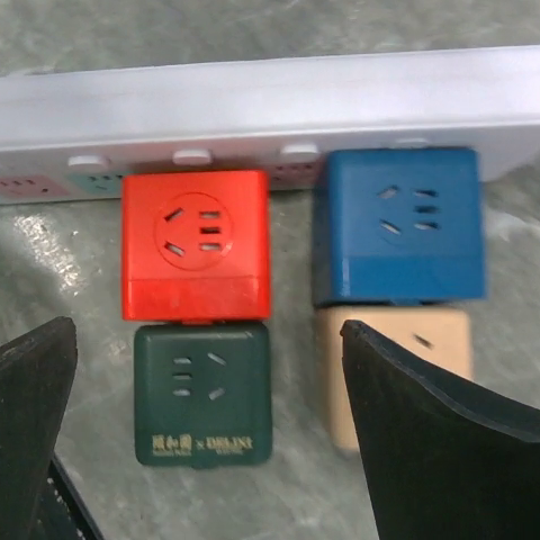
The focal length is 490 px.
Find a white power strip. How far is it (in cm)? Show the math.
Location: (16, 140)
Edges: (187, 65), (193, 169)
Apparent span = √((193 − 187)² + (169 − 65)²) = 104 px
Real span ≈ 3.9 cm
Distance = focal length × real span ÷ apparent span = 490 × 3.9 ÷ 104 = 18.4 cm
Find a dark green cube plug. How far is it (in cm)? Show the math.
Location: (201, 365)
Edges: (135, 397), (270, 394)
Apparent span = √((270 − 135)² + (397 − 394)²) = 135 px
Real span ≈ 5.5 cm
Distance = focal length × real span ÷ apparent span = 490 × 5.5 ÷ 135 = 20.0 cm
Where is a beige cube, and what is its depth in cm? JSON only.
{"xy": [426, 329], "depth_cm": 19.3}
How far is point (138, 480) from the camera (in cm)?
25.6
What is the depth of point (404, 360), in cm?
10.6
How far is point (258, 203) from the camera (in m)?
0.191
